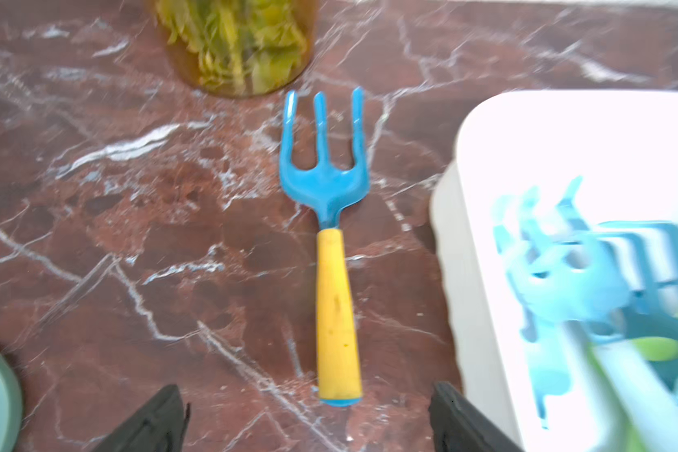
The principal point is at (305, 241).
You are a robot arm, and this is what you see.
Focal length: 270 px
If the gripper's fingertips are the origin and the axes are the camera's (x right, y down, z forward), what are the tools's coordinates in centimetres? 18.7, -2.9, 9.4
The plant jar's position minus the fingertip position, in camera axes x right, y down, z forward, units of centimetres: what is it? -5.5, -20.0, 12.7
